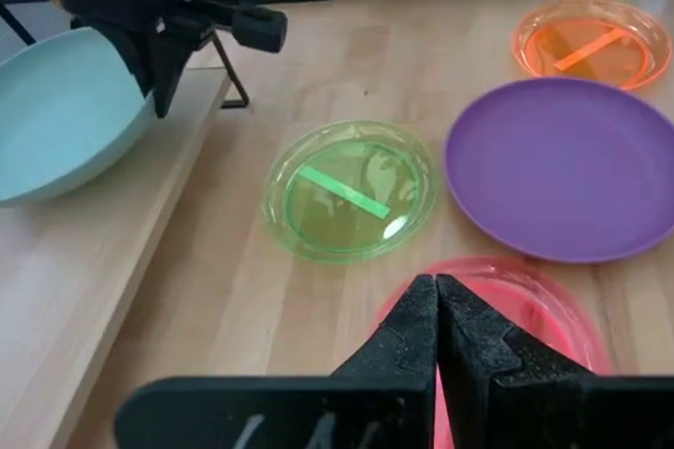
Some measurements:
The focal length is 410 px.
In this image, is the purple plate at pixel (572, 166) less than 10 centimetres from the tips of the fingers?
No.

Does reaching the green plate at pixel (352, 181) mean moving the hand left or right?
Left.

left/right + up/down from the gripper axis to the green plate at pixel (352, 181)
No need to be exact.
5 centimetres to the left and 3 centimetres down.

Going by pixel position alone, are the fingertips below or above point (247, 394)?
Above.

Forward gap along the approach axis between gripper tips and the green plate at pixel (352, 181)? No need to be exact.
Approx. 27 centimetres.

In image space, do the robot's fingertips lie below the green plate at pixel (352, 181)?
Yes.

